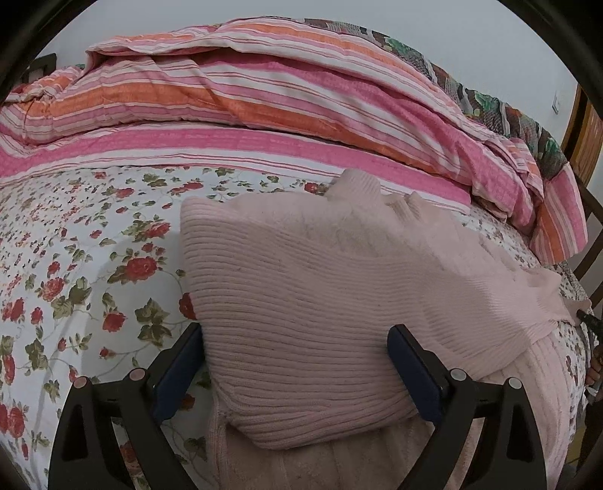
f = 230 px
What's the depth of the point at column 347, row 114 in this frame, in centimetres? 27.4
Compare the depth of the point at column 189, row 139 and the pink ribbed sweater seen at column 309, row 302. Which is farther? point at column 189, row 139
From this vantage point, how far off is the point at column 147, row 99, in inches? 8.7
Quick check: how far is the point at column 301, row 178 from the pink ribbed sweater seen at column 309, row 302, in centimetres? 18.2
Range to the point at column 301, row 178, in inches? 10.0
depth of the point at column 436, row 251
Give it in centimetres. 20.0
